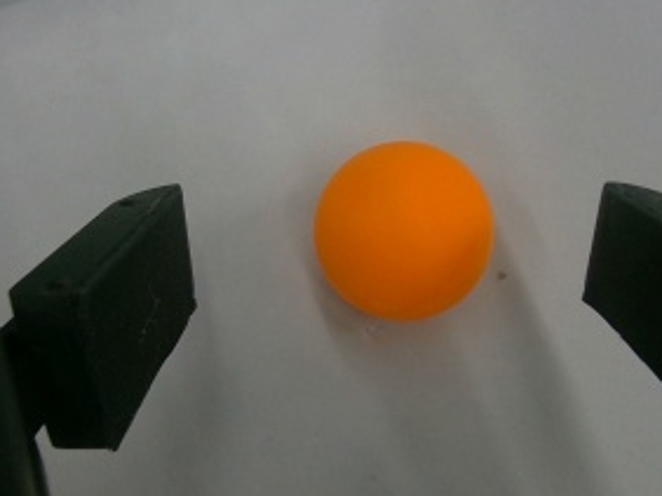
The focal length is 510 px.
The orange ball at (404, 212) sits 10.2 centimeters from the camera.
Width-wise, the orange ball at (404, 212) comes in at 3.8 centimeters.
